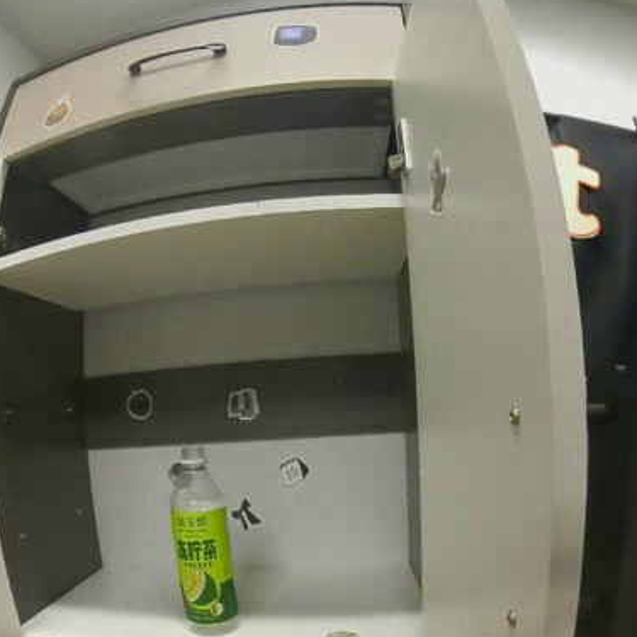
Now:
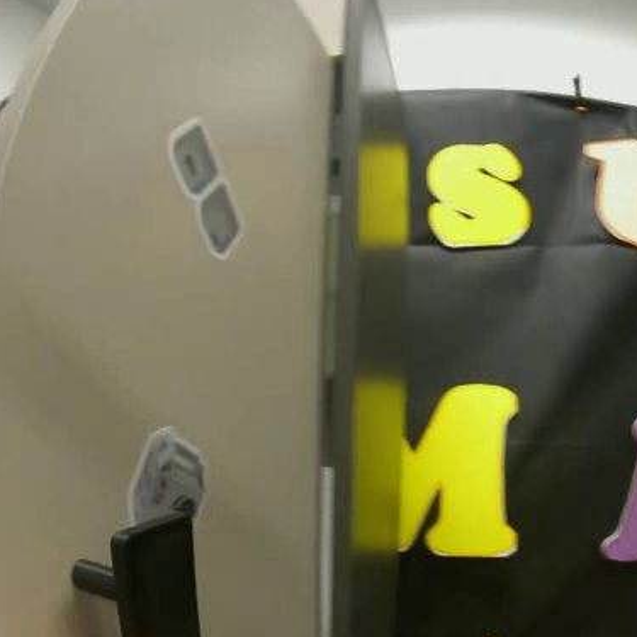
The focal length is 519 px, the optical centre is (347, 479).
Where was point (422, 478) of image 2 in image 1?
hidden
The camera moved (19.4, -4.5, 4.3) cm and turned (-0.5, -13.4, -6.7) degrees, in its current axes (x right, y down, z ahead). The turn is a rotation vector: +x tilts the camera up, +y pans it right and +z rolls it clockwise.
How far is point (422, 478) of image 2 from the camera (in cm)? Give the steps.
In image 1: hidden, so can't triangulate
Depth by eye ≈ 78.0 cm
